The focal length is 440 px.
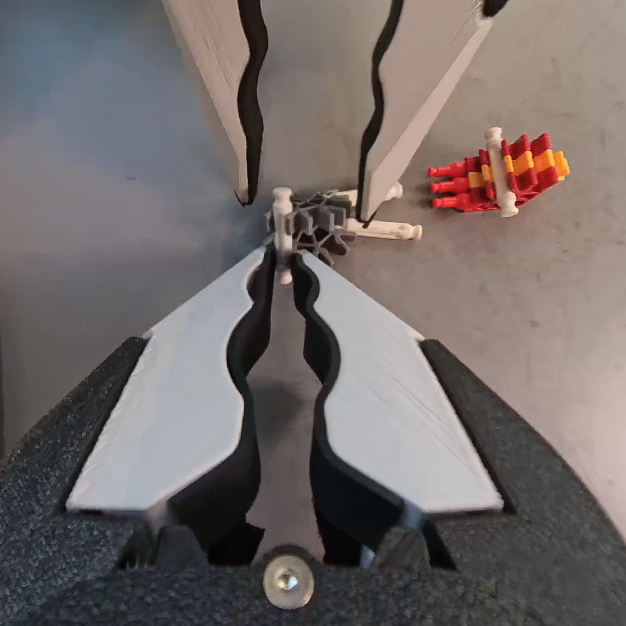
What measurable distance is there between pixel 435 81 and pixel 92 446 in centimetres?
11.2

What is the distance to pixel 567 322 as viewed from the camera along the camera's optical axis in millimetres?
174

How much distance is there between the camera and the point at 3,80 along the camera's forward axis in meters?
0.162

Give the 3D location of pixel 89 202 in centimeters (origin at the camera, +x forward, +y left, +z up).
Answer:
(16.0, 8.5, 4.3)

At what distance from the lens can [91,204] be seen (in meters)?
0.160

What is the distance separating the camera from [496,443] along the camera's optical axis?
0.076 m

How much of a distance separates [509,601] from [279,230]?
4.47 inches

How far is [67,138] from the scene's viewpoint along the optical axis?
0.162 meters

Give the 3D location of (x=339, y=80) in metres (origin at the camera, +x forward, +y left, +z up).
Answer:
(0.179, -0.010, 0.097)

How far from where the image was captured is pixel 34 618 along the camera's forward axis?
0.048 metres

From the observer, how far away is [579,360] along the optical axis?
0.565 ft

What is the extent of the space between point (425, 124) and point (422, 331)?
0.075m

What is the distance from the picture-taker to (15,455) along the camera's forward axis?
0.225 feet

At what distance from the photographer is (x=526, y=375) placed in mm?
169

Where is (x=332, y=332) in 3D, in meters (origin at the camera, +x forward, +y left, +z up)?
(0.099, -0.004, -0.004)
